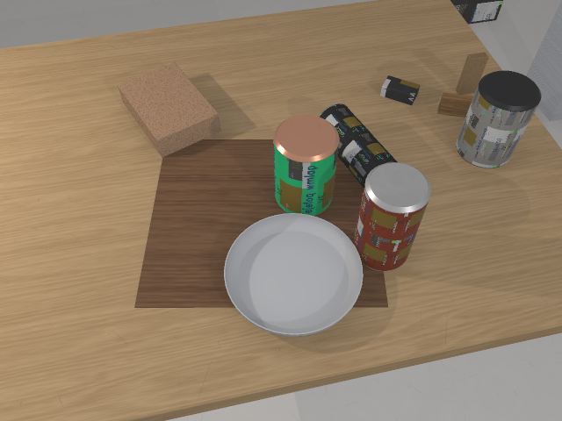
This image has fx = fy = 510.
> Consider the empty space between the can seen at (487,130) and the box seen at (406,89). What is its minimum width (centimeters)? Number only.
8.7
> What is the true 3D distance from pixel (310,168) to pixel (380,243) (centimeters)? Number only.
11.1
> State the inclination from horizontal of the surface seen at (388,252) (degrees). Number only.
90
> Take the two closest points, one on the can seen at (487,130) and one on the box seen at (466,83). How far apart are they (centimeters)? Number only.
7.7
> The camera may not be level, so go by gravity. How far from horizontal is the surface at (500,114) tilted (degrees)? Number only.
90
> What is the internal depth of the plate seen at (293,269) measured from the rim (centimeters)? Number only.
1.8
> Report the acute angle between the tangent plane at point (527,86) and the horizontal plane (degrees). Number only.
0
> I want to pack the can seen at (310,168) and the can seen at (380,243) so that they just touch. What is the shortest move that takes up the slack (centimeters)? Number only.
5.1
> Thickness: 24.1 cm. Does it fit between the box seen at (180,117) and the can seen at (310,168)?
no
